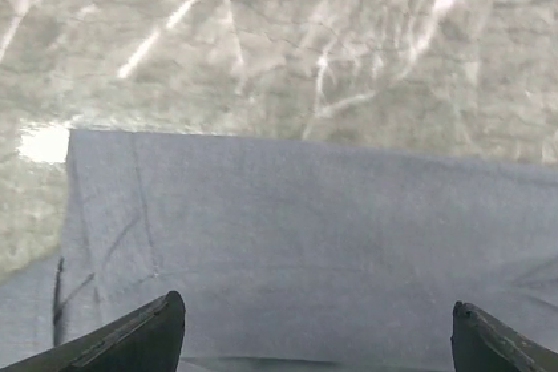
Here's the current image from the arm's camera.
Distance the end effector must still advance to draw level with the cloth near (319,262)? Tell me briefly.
0.062 m or so.
